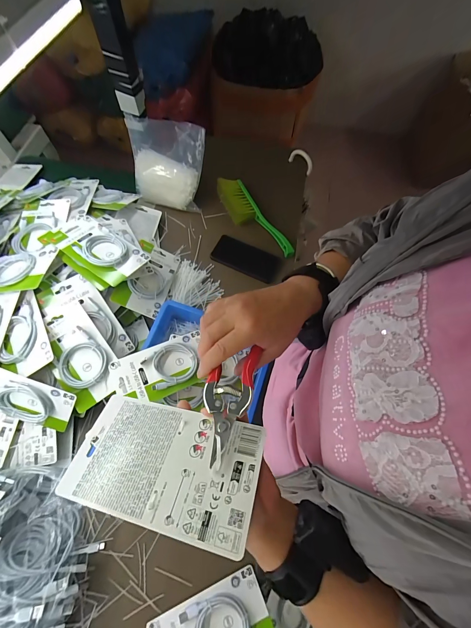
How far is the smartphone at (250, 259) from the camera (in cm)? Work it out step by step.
Edge pixels: (215, 245), (278, 272)
Actual span parallel to the image plane ≈ 17.5 cm
Span in the image = √((278 - 215)² + (272 - 245)²) = 69 px
Focal length ≈ 270 px
Depth = focal length × actual span / span in the image = 270 × 17.5 / 69 = 68.5 cm
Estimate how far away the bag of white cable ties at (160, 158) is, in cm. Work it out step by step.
Edge pixels: (166, 120), (166, 207)
Actual span parallel to the image plane ≈ 21.5 cm
Span in the image = 207 - 120 = 87 px
Depth = focal length × actual span / span in the image = 270 × 21.5 / 87 = 66.7 cm
